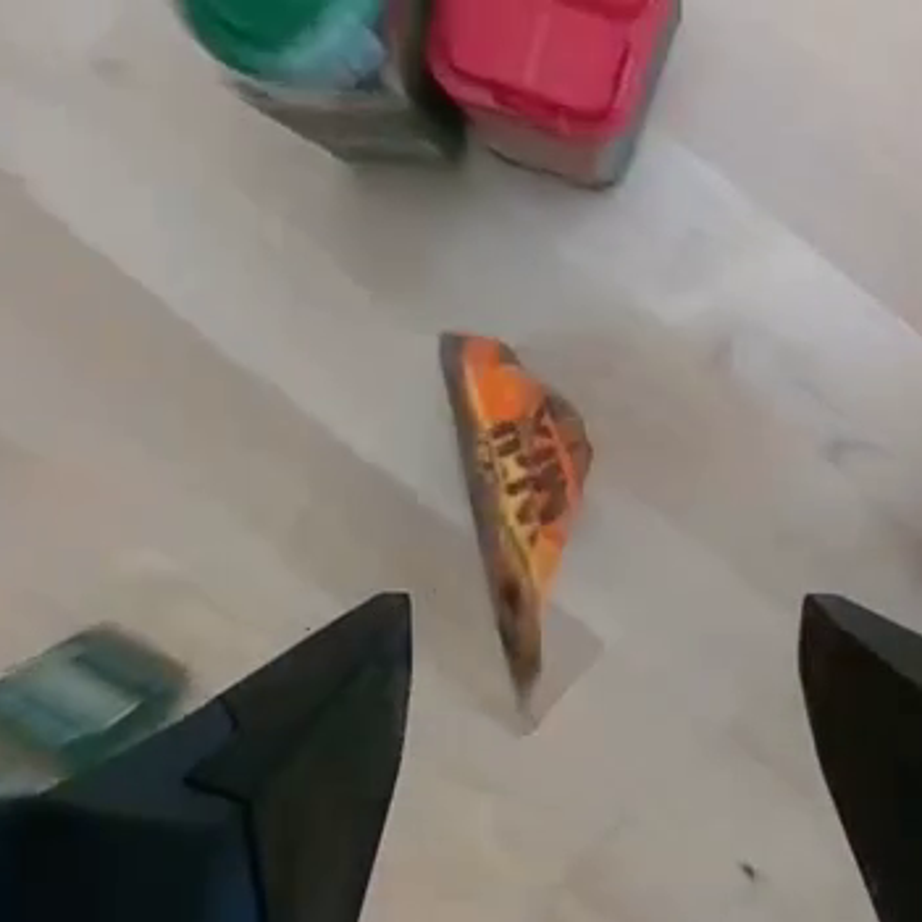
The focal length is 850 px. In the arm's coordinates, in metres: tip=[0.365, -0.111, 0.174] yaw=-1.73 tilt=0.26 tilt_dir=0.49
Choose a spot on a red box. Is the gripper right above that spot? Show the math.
Red box: pixel (547, 64)
Going straight down, the gripper lands at: (638, 452)
Offset right in the picture ~ -0.019 m
Offset up in the picture ~ 0.095 m
Picture right, in the arm's axes = (cos(yaw), sin(yaw)) = (cos(-1.73), sin(-1.73)) = (-0.159, -0.987)
Picture up, in the arm's axes = (-sin(yaw), cos(yaw)) = (0.987, -0.159)
Move = offset right * picture right + offset up * picture up = -0.019 * (-0.159, -0.987) + 0.095 * (0.987, -0.159) = (0.097, 0.004) m
Goal = tip + move = (0.365, -0.111) + (0.097, 0.004) = (0.462, -0.107) m
Length of the move = sqrt(0.097**2 + 0.004**2) = 0.097 m
Lined up (within 0.02 m)? 0.097 >= 0.02, so no
